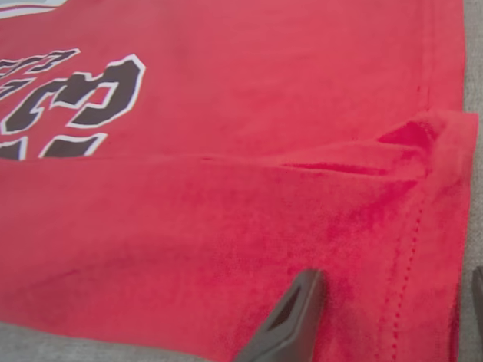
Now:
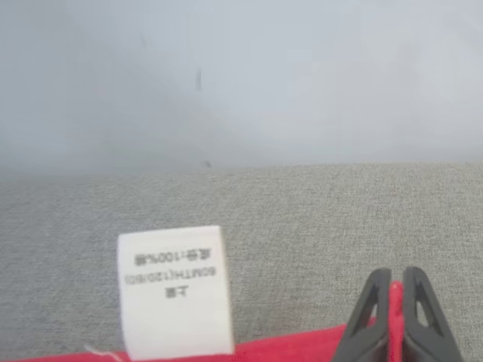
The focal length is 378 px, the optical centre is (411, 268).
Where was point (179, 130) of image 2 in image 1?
out of view
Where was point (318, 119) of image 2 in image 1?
out of view
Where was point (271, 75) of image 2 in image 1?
out of view
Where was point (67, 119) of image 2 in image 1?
out of view
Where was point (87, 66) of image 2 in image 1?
out of view
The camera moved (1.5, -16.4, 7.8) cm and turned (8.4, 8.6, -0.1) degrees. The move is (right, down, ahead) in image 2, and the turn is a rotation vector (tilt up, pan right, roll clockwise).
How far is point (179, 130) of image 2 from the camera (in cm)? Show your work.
Match in image 1: out of view, so can't triangulate
Depth ≈ 34.5 cm
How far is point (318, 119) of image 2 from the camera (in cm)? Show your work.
Match in image 1: out of view, so can't triangulate
Depth ≈ 33.9 cm
